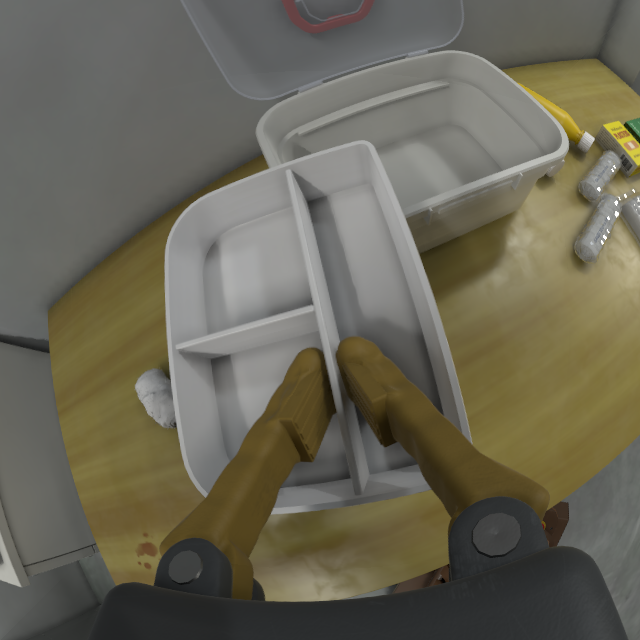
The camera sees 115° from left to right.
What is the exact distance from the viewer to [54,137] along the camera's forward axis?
21.0 centimetres

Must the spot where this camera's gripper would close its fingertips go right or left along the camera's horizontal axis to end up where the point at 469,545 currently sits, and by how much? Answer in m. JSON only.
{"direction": "right", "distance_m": 0.018}

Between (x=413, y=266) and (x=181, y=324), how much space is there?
0.356 feet

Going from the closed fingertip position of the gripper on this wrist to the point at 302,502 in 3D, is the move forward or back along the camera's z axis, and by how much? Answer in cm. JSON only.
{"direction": "back", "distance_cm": 2.7}

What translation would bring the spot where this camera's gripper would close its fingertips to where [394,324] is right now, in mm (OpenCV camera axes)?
(27, -19, 11)

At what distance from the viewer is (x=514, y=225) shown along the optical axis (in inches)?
11.26

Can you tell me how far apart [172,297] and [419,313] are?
0.115 metres

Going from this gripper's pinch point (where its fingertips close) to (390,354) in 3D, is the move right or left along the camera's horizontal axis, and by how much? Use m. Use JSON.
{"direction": "right", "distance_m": 0.024}

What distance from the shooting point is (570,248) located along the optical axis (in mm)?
265

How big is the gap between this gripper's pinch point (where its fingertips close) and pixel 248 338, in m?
0.043

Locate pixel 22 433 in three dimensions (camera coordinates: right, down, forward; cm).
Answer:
(-55.2, 21.1, 37.7)

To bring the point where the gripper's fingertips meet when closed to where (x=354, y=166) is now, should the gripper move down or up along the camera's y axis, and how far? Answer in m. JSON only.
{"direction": "up", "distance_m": 0.100}

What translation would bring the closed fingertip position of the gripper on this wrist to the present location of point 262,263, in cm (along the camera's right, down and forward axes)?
(-3.9, -5.2, 3.6)

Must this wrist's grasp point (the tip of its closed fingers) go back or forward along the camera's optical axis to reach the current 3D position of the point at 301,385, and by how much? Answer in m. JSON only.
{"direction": "back", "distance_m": 0.023}

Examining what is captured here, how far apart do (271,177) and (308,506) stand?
14.8 cm

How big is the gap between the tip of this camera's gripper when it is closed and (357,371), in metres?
0.026

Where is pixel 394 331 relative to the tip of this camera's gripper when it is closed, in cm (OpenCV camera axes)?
(2.7, -1.6, 1.1)

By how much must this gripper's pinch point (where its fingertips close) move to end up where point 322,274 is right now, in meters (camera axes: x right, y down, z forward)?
(-0.007, -0.043, 0.018)

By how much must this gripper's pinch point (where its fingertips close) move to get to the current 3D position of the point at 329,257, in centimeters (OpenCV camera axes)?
(-0.3, -5.3, 2.7)

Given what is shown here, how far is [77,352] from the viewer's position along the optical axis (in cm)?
37.9
